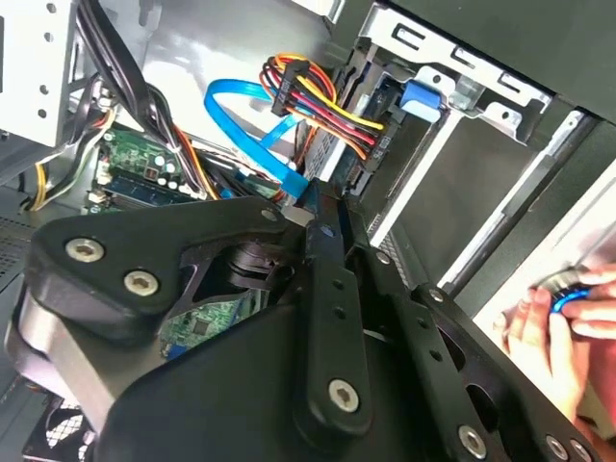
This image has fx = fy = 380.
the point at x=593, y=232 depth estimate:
39.1 centimeters
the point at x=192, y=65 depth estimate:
29.6 centimeters
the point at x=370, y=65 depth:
18.9 centimeters
